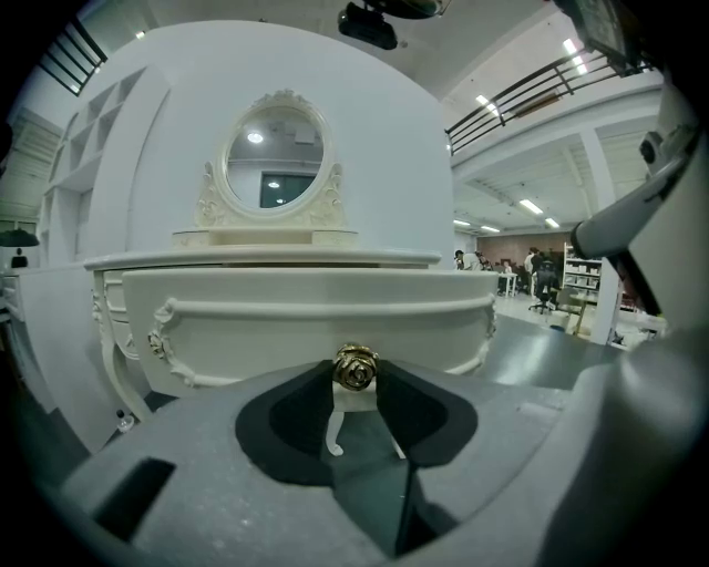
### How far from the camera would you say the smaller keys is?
not in this picture

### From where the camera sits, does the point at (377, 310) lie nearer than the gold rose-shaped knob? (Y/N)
N

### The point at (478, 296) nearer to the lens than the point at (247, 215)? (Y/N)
Y

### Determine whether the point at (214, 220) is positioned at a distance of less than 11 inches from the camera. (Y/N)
N

